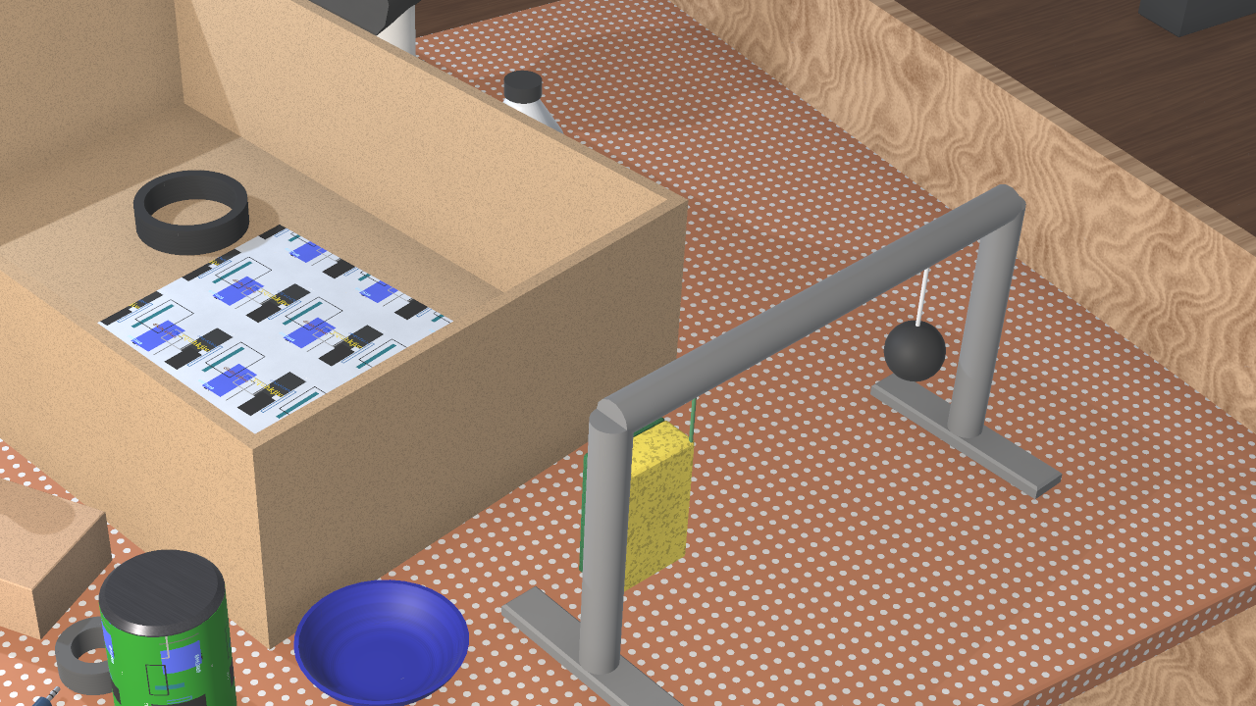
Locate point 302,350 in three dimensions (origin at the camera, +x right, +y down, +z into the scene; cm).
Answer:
(-25.2, -0.2, 158.9)

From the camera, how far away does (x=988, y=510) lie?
1480 mm

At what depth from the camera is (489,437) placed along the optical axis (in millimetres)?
1421

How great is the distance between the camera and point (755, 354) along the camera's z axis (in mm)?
1259

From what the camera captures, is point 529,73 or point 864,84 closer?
point 529,73

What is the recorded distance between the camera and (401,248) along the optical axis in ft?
5.599

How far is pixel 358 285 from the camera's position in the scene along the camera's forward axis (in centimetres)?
166.1

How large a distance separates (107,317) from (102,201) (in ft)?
0.553

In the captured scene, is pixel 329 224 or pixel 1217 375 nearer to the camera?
pixel 1217 375

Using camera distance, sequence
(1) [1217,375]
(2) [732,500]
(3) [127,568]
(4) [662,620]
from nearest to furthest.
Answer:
(3) [127,568] → (4) [662,620] → (2) [732,500] → (1) [1217,375]

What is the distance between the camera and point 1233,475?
5.002ft

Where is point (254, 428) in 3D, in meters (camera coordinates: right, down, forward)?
(-0.275, 0.055, 1.512)

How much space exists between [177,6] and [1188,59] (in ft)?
6.514

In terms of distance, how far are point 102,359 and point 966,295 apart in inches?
28.45

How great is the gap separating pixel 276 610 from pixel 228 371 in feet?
0.967

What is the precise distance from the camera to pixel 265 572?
1298mm

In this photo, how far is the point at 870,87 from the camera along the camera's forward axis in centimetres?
184.4
